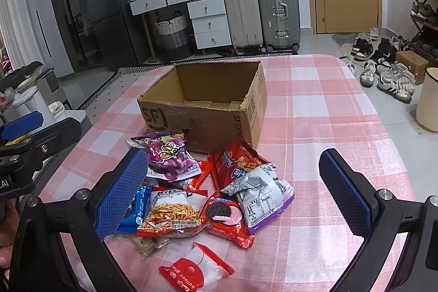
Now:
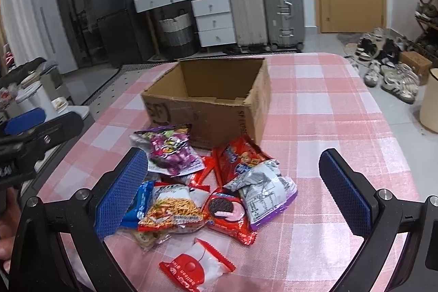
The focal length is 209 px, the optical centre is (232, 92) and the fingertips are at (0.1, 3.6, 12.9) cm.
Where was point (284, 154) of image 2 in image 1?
[280, 157]
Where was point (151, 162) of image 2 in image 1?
[148, 168]
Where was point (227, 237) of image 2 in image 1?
[226, 241]
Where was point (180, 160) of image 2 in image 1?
[177, 165]
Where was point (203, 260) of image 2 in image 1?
[202, 264]
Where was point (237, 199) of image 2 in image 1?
[234, 203]
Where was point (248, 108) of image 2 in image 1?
[244, 113]
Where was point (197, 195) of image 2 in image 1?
[195, 199]
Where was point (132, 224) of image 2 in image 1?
[131, 229]
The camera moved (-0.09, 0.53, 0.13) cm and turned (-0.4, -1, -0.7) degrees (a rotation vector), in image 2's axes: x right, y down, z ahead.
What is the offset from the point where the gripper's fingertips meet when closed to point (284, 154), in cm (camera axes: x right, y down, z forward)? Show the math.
In image 1: (280, 157)
Lens distortion: small
Corrected for the turn = (280, 157) rotated by (0.4, 1, 0.7) degrees = (283, 156)
Shift in y = 156 - 154 = 2 px, too small to triangulate
Estimated depth ≈ 33.3 cm
Right of the camera ≈ 8.6 cm
Down from the camera ≈ 10.4 cm
Offset = (right, down, depth) - fingertips = (8.6, 10.4, 33.3) - (0.1, 3.6, 12.9) = (8.5, 6.8, 20.4) cm
Between the fingers? no
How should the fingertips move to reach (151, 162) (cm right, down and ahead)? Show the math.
In image 1: (148, 168)
Lens distortion: too large to triangulate
Estimated depth ≈ 28.3 cm
Right of the camera ≈ -12.2 cm
Down from the camera ≈ 10.6 cm
Offset = (right, down, depth) - fingertips = (-12.2, 10.6, 28.3) - (0.1, 3.6, 12.9) = (-12.3, 7.0, 15.4) cm
Between the fingers? no
